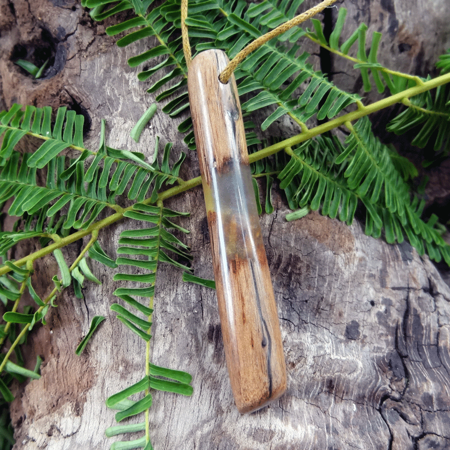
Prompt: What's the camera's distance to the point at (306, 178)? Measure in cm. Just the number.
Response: 11.0

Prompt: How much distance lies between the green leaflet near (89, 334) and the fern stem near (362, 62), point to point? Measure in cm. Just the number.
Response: 8.0

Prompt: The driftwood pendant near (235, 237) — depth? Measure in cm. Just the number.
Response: 9.6

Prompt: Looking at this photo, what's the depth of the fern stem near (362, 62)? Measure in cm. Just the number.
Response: 11.0

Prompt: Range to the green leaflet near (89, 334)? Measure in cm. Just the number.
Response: 10.5

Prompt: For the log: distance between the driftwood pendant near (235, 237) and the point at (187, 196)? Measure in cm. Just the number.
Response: 2.1

